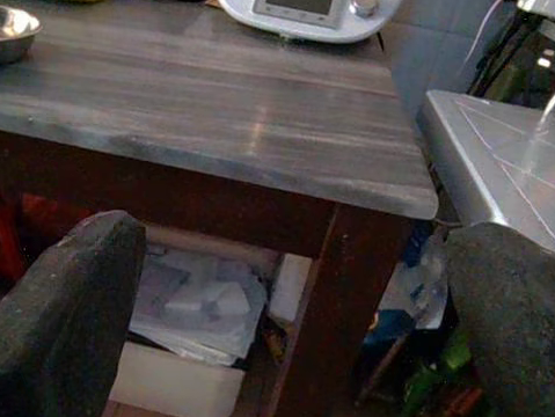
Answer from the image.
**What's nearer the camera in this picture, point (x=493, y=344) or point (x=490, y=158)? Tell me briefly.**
Should be point (x=493, y=344).

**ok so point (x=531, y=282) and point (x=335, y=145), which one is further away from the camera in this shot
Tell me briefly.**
Point (x=335, y=145), it's more distant.

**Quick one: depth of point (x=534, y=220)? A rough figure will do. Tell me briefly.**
About 33 cm from the camera.

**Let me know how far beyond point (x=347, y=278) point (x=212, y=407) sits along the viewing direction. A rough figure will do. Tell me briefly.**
Around 48 cm, I think.

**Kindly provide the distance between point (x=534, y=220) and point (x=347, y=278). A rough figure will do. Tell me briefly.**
14 cm

